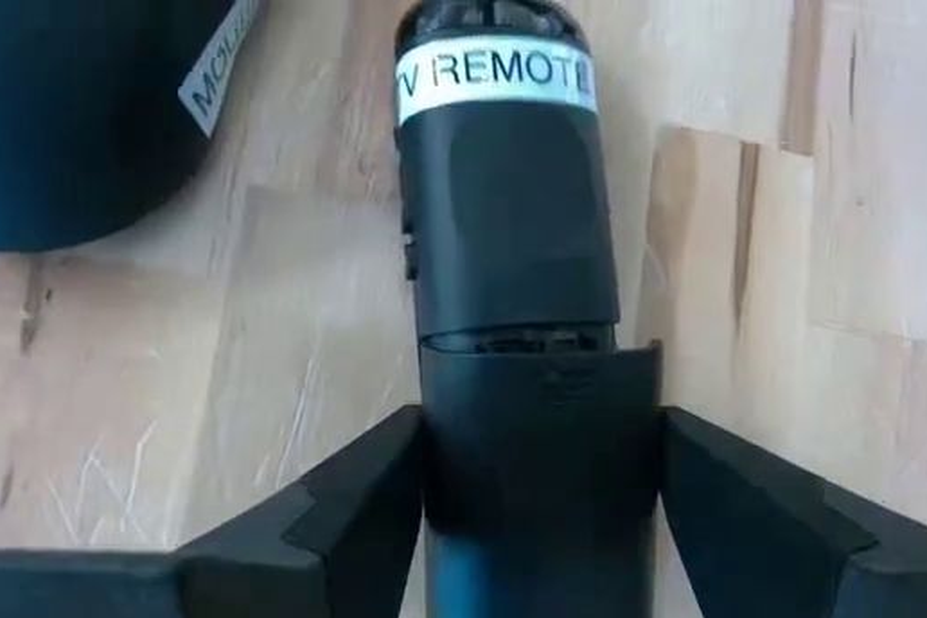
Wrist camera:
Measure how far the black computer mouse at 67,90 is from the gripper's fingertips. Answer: Roughly 95 millimetres.
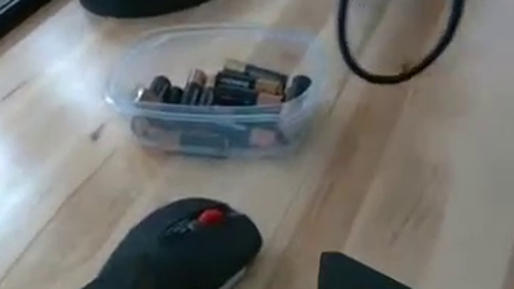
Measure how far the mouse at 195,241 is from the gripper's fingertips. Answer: Roughly 135 millimetres.
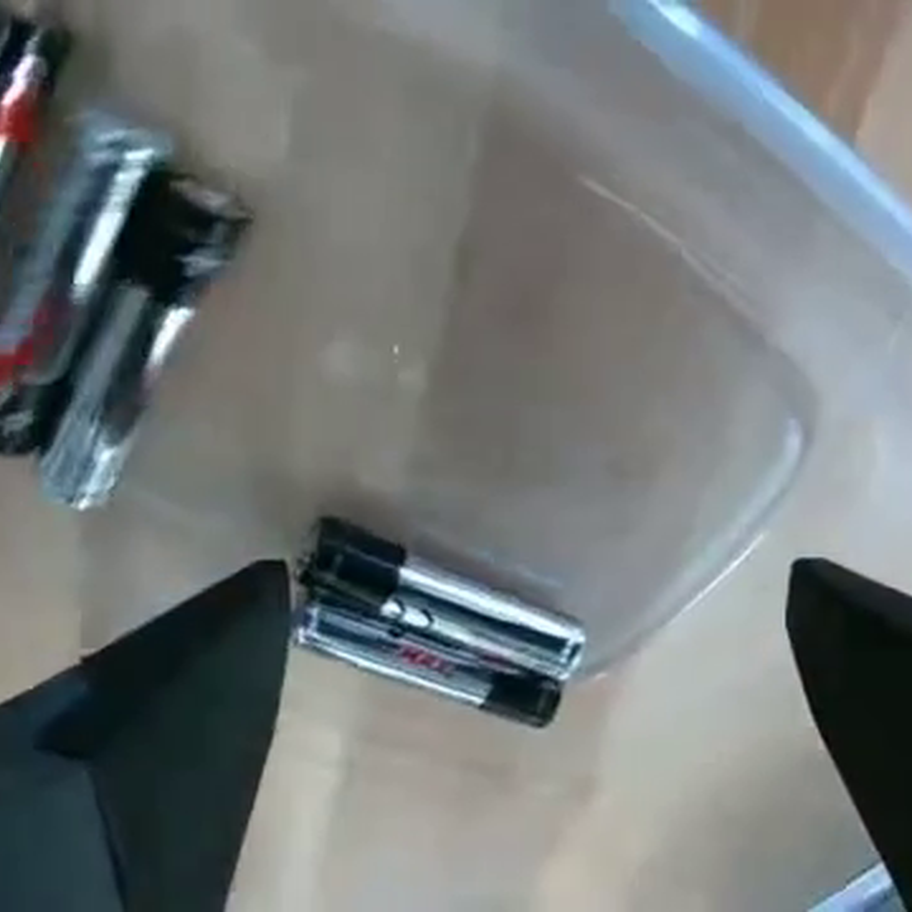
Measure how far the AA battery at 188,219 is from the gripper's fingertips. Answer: Roughly 65 millimetres.
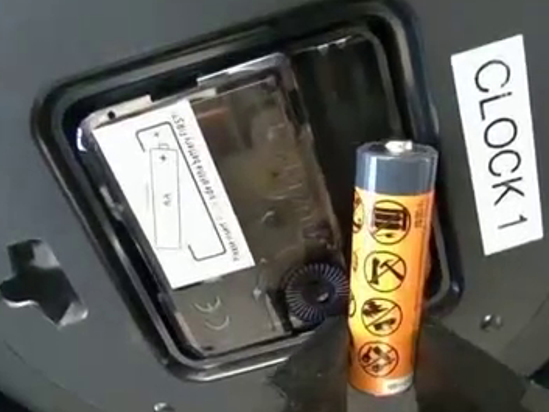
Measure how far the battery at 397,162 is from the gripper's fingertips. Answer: Roughly 46 millimetres.
